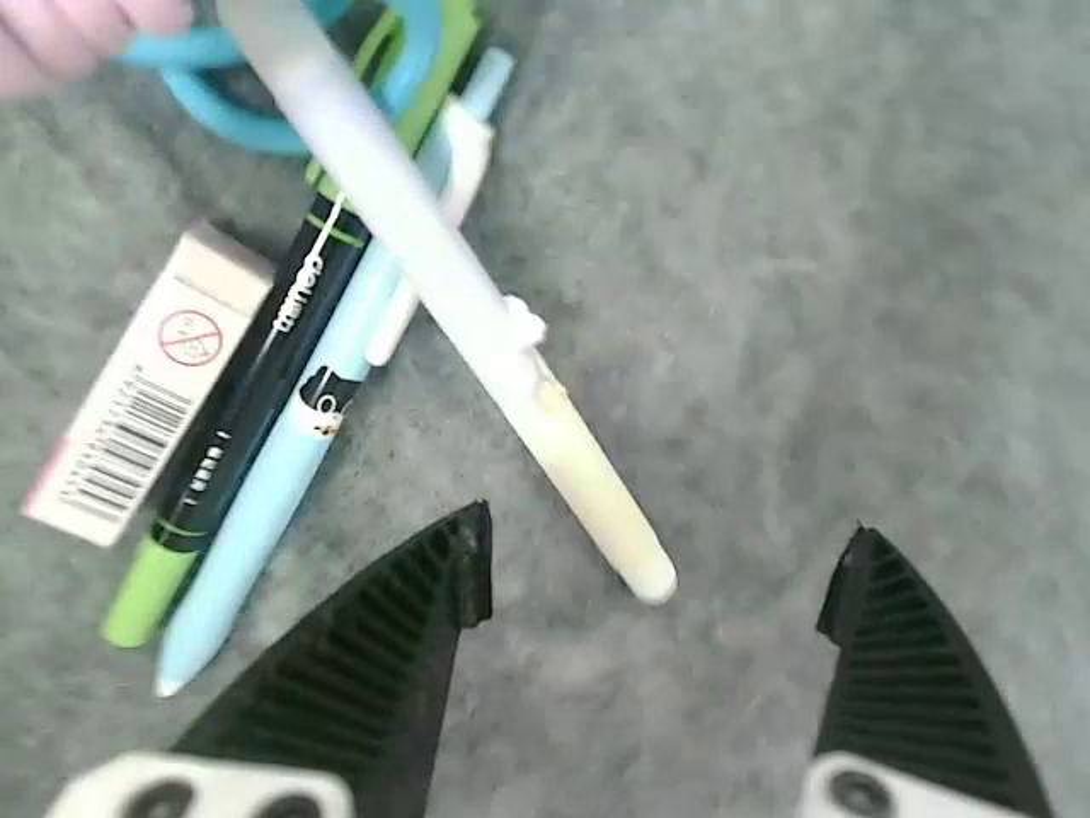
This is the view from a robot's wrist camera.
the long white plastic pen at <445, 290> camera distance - 5.2 inches
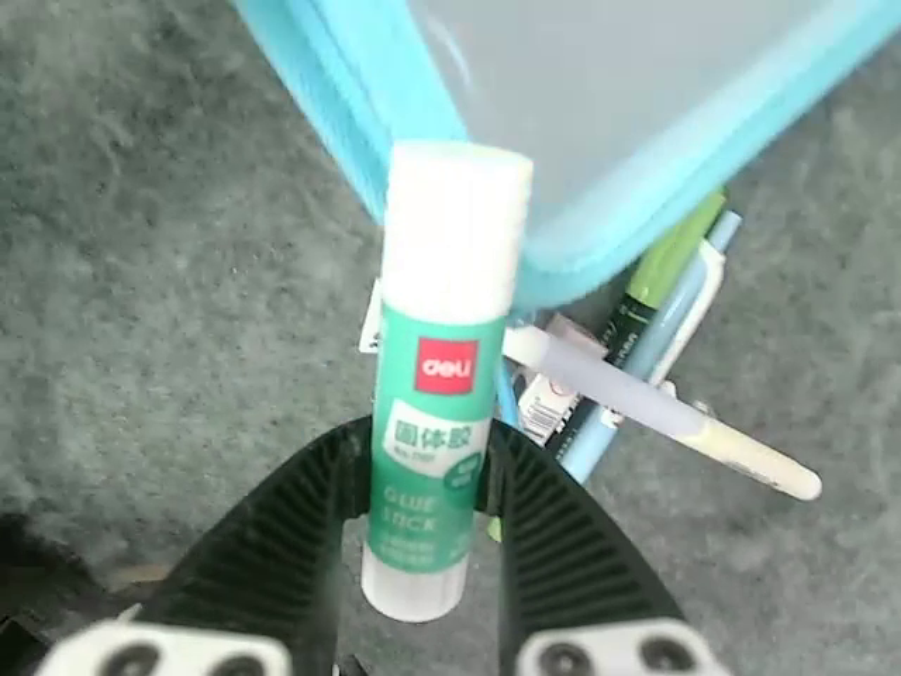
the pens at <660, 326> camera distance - 7.9 inches
